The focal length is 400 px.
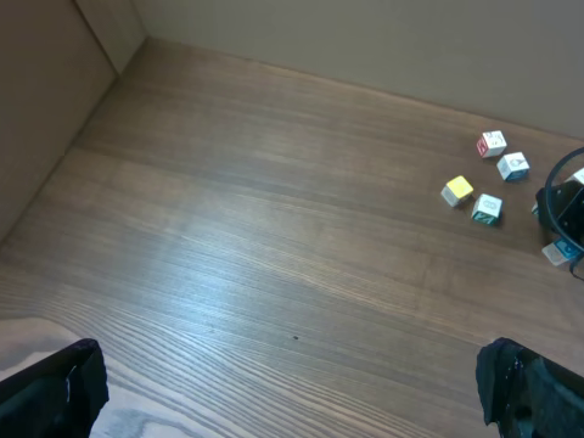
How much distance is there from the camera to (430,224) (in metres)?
0.596

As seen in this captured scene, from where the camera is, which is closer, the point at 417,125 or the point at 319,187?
the point at 319,187

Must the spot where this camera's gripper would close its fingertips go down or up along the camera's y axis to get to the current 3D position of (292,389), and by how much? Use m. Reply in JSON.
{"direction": "down", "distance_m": 0.186}

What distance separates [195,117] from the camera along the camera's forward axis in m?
0.711

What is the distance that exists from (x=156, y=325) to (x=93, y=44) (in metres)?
0.495

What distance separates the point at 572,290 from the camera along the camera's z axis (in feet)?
1.783

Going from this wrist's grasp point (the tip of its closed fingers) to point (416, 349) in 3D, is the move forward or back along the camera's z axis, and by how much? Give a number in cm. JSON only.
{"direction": "forward", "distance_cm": 42.5}

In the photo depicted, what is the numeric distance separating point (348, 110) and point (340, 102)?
0.90 inches

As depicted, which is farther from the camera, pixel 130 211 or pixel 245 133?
pixel 245 133

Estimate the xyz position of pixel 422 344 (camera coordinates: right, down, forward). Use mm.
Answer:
(175, 168, 523)

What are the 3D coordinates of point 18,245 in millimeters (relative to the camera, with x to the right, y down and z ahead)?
(-426, 41, 619)

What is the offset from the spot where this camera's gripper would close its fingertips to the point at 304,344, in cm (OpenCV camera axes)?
(1.6, 13.5, 43.5)

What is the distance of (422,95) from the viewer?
68.5 cm

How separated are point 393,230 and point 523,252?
0.191m

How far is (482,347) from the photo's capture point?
1.707 feet

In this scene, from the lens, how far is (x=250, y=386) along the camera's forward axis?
511mm

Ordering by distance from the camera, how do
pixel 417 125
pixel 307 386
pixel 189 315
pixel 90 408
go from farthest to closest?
pixel 417 125, pixel 189 315, pixel 307 386, pixel 90 408

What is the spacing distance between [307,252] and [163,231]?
0.225 m

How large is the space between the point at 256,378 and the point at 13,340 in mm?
348

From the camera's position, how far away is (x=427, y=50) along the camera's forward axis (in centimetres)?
60.2

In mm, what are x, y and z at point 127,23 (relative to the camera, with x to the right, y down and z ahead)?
(-311, -368, 746)

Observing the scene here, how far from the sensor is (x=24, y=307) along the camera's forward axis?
57.5cm

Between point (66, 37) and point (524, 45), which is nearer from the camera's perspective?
point (524, 45)

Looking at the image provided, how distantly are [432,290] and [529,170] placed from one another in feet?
0.876

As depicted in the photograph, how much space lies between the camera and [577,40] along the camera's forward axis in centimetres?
50.6

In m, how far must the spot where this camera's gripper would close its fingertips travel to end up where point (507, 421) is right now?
0.050

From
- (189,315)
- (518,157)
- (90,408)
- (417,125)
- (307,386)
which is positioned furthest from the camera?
(417,125)
